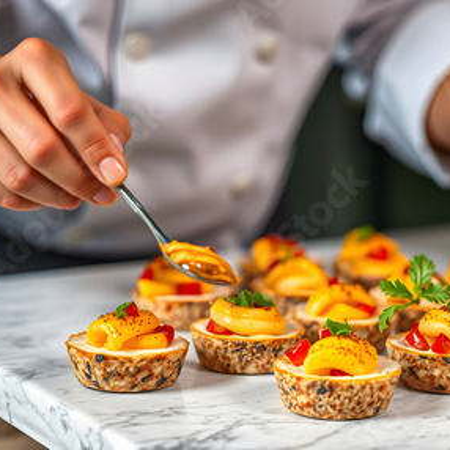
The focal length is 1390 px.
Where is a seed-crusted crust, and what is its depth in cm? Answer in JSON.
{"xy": [126, 365], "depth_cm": 74.9}
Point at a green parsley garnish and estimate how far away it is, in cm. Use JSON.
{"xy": [419, 293], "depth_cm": 84.3}
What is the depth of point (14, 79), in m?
0.737
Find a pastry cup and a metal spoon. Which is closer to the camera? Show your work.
Pastry cup: pixel (335, 390), depth ≈ 71.2 cm
Metal spoon: pixel (161, 236), depth ≈ 80.9 cm
Compare the depths: 71.2 < 80.9
Closer: pastry cup
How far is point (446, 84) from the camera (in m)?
1.092
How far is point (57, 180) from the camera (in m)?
0.744
